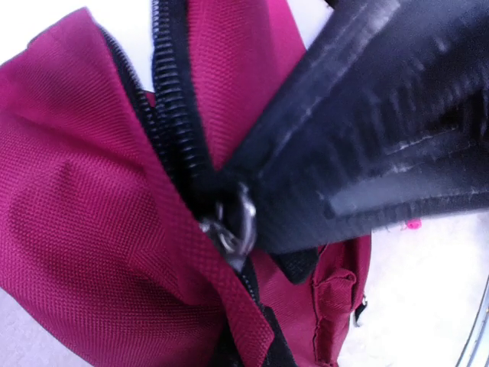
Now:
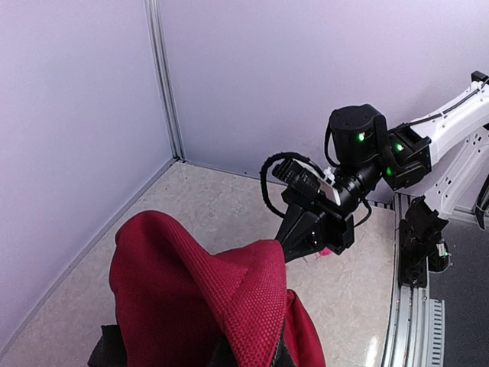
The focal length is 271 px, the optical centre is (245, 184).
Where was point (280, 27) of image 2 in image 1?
out of view
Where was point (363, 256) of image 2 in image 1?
[457, 241]
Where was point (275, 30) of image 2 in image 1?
out of view
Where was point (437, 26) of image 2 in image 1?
out of view
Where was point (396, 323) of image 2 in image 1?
[477, 340]
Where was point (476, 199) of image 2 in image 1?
out of view
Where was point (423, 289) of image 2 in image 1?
out of view
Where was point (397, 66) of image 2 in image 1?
out of view
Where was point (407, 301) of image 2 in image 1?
out of view
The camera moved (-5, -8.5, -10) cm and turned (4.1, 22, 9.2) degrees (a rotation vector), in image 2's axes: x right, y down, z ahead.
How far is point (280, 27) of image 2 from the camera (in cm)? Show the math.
Match in image 1: out of view, so can't triangulate
Depth ≈ 56.9 cm
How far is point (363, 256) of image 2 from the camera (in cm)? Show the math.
Match in image 1: (457, 241)
Lens distortion: too large to triangulate
Depth ≈ 55.7 cm
